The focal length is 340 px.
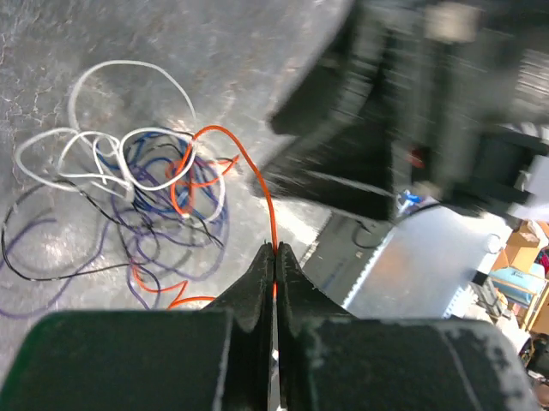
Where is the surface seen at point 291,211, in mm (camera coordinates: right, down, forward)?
(12, 6, 348)

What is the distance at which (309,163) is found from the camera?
15.5 centimetres

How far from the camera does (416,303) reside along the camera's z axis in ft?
1.960

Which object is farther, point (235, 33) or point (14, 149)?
point (235, 33)

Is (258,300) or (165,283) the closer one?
(258,300)

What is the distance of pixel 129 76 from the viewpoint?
22.2 cm

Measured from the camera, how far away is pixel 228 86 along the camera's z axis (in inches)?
10.46

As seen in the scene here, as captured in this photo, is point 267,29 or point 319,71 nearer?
point 319,71

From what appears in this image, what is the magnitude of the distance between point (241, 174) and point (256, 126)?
0.044 m

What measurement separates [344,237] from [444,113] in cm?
30.7

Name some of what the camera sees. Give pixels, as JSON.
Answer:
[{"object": "cables", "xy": [137, 184]}, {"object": "orange wire", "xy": [256, 170]}]

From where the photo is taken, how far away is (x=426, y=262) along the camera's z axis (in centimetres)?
57.3

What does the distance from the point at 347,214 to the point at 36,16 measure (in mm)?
202

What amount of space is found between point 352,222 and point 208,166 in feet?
0.686

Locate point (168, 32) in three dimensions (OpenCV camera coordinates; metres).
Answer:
(-0.076, -0.119, 0.228)

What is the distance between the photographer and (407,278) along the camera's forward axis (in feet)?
1.796

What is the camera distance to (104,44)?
0.208m

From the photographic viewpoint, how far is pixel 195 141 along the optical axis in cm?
26.2
